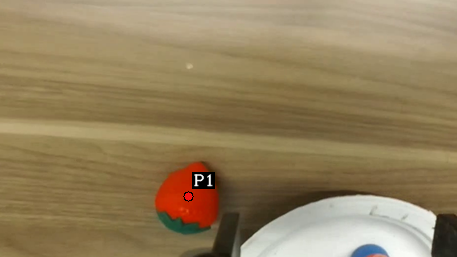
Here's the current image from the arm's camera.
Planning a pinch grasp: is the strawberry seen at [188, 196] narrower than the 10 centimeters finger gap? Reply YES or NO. YES
